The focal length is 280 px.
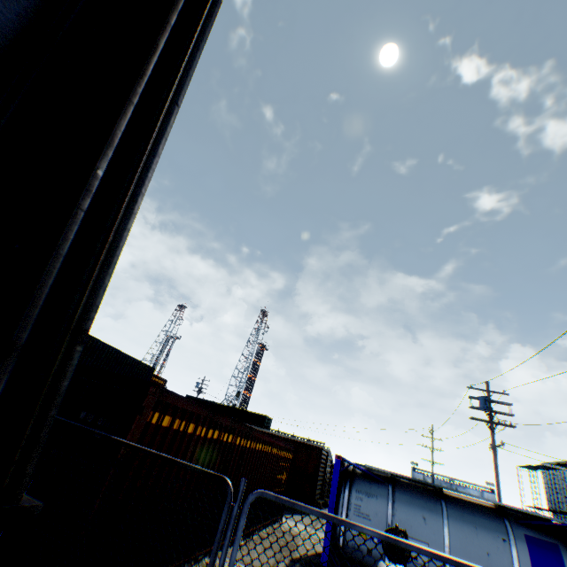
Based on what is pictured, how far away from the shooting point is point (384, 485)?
30.4 ft

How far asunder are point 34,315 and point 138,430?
355cm

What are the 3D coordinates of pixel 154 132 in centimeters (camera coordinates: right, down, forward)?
(-91, -107, 201)

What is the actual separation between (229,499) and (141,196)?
3.35 m

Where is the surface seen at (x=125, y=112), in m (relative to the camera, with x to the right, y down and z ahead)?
(-1.16, -1.25, 2.07)

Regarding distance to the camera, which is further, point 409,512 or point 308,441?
point 308,441

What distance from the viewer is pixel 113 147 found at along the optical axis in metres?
2.01

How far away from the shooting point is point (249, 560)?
7.50m

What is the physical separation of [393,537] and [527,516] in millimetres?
9487

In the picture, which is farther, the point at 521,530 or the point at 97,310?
the point at 521,530

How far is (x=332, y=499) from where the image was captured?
29.9 feet

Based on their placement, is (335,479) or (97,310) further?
(335,479)

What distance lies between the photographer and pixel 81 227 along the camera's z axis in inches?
71.9

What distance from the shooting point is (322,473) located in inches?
767

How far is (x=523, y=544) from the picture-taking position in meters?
7.74

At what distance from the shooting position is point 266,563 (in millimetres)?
7598

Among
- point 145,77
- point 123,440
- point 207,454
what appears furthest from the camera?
point 207,454

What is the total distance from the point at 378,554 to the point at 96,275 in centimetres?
1105

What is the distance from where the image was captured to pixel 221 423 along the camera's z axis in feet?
22.9

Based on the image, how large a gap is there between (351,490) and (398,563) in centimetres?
417

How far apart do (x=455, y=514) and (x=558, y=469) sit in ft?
126

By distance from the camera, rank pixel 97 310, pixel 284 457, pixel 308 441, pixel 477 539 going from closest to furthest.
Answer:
pixel 97 310 < pixel 477 539 < pixel 284 457 < pixel 308 441

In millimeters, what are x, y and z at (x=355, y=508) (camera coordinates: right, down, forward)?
(2262, 7065, 8883)
